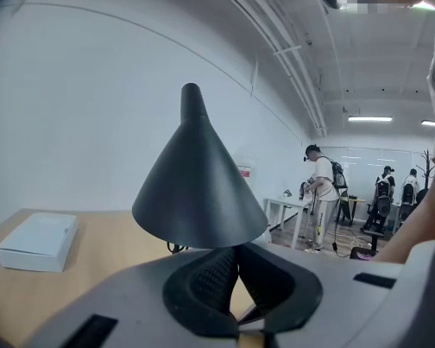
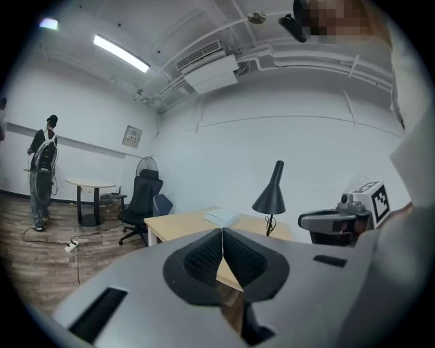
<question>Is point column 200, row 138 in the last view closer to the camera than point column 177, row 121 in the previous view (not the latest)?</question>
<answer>no</answer>
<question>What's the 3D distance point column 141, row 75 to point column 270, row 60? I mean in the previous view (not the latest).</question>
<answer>2239mm</answer>
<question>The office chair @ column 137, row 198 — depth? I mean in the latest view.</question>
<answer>1341mm</answer>
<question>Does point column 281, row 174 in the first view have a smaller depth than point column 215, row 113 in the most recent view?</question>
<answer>no</answer>
